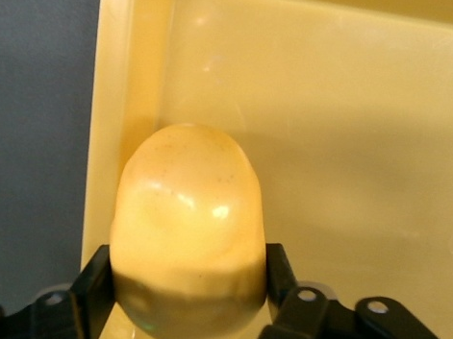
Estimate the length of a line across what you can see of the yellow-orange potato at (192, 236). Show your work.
Physical size ≈ 6.0 cm
Edge pixels: (110, 236), (264, 236)
Size in pixels = 264 − 110 = 154 px
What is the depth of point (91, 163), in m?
0.16
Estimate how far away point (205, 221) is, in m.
0.13
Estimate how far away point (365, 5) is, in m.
0.17
